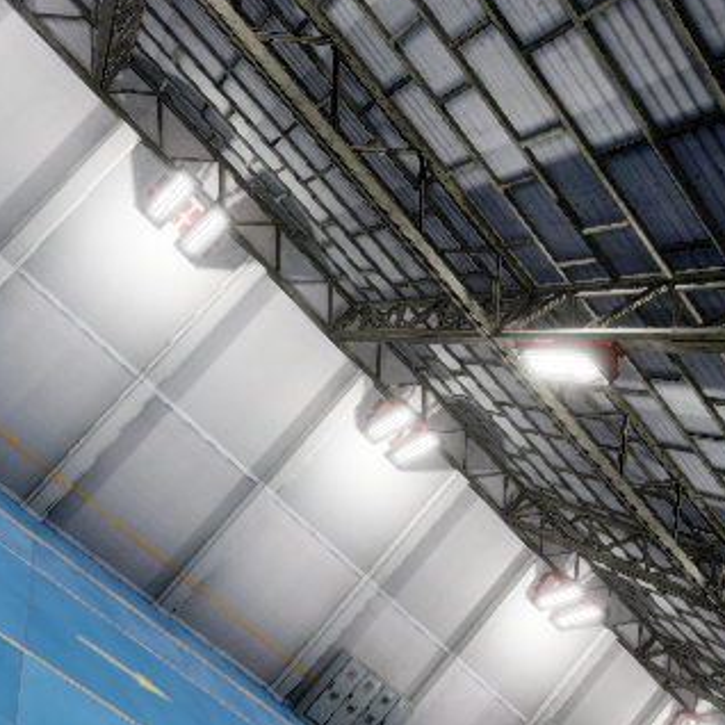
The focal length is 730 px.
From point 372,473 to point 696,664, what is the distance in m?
13.2

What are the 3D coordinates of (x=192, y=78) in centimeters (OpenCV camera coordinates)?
(-348, -555, 1559)

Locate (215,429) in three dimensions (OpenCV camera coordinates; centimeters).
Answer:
(-369, 176, 1788)

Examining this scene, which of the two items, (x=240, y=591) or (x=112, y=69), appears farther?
(x=240, y=591)

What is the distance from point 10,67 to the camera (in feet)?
52.5

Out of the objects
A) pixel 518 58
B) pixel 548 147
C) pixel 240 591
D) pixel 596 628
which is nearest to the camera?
pixel 518 58

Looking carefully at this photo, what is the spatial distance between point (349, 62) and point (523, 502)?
47.4 feet

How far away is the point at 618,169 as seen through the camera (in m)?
8.99

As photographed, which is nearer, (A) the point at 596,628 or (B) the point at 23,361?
(B) the point at 23,361

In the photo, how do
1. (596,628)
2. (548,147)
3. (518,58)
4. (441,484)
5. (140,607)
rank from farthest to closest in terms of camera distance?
(596,628) → (441,484) → (140,607) → (548,147) → (518,58)

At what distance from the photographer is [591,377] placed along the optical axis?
9.72 meters

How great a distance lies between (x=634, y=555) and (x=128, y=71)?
55.9 feet

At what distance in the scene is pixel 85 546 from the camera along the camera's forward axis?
16.7 metres

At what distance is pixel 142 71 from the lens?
55.9ft

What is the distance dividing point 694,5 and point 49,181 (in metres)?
13.5

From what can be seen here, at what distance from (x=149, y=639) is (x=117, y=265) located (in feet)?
27.6

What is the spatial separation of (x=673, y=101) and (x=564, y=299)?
406cm

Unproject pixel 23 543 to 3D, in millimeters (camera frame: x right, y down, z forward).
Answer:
(-6707, 3613, 13644)

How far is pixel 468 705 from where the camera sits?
831 inches

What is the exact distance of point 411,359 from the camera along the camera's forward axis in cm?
1968

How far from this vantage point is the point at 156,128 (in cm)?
1724

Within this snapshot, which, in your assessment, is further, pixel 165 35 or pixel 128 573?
pixel 128 573

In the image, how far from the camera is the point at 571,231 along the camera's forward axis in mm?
10511
